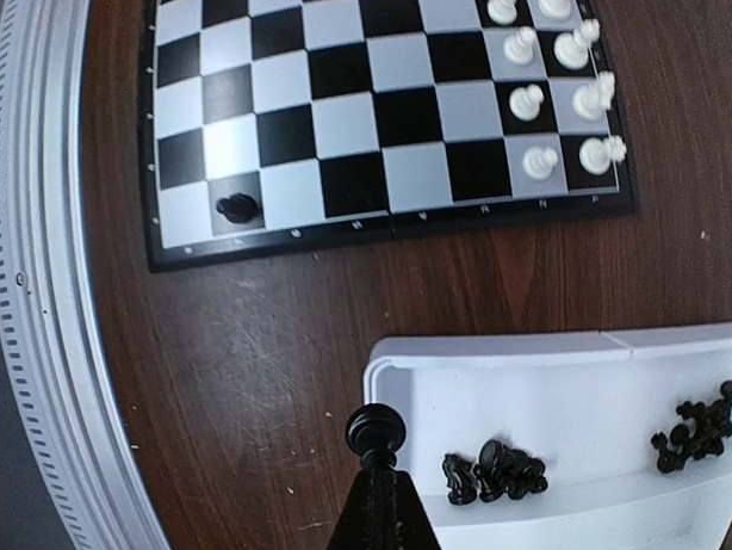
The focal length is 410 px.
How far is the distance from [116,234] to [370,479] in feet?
0.755

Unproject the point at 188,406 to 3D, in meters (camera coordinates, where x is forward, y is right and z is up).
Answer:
(0.235, -0.115, -0.084)

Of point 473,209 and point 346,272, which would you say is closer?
point 473,209

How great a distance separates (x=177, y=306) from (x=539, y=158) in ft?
0.720

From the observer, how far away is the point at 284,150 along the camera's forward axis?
200 mm

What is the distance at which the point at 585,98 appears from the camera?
176mm

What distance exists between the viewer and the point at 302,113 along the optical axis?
0.198m

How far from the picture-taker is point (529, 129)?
189 mm

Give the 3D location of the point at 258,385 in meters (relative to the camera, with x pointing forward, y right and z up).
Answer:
(0.230, -0.064, -0.066)

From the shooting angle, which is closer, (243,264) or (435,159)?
(435,159)

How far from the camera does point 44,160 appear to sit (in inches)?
9.02

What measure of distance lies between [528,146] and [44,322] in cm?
34.6

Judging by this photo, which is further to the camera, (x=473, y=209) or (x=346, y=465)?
(x=346, y=465)

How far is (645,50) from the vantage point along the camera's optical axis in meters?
0.192

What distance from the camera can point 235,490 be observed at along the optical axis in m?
0.239

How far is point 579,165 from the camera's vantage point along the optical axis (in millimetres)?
188

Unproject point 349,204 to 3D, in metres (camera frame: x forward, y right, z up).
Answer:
(0.200, -0.008, 0.035)

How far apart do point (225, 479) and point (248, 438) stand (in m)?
0.041

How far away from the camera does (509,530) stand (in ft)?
0.731

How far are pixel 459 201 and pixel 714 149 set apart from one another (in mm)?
195

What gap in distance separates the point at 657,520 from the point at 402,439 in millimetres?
269
